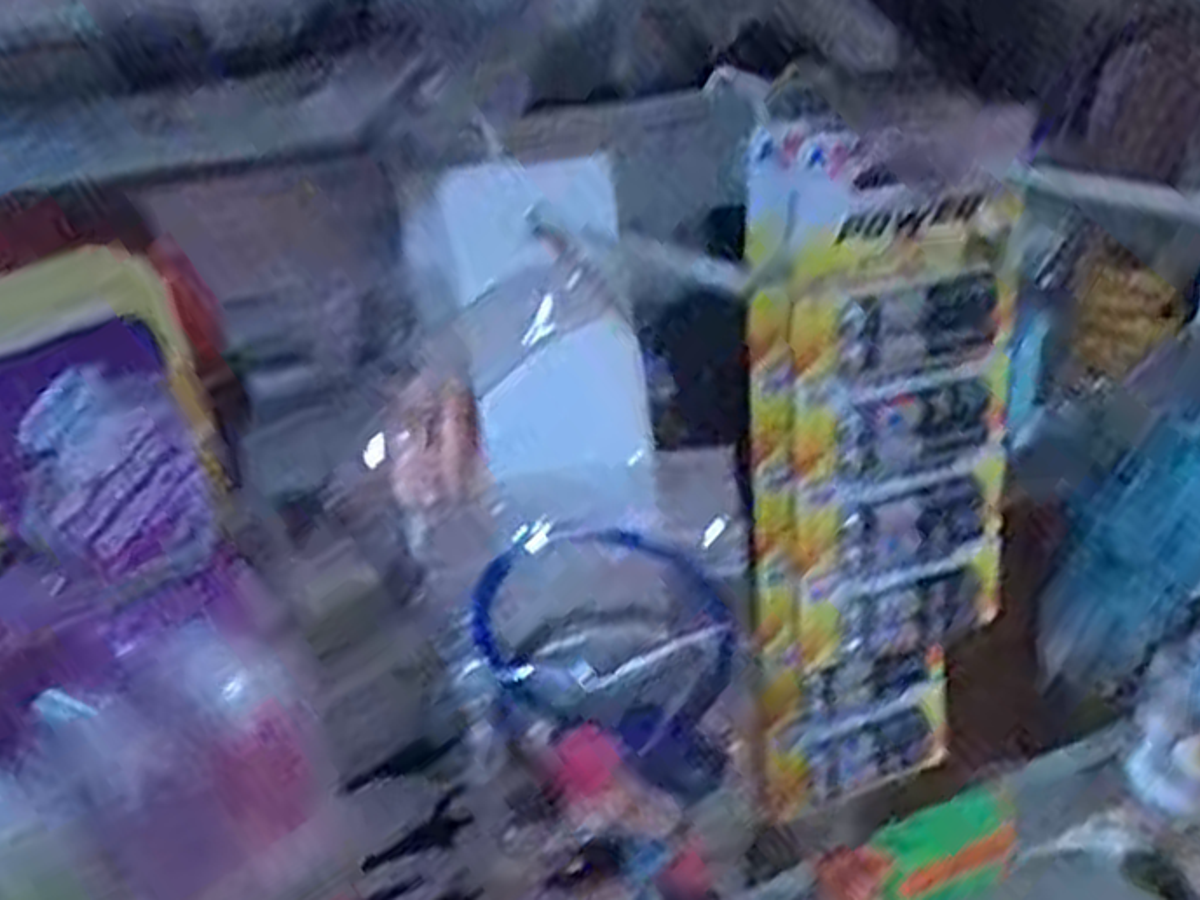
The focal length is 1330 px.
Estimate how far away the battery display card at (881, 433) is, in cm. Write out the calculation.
Edge pixels: (839, 133), (839, 799)
True span ≈ 18.7 cm
Apparent span = 799 - 133 = 666 px
Distance = focal length * true span / apparent span = 1330 * 18.7 / 666 = 37.3 cm
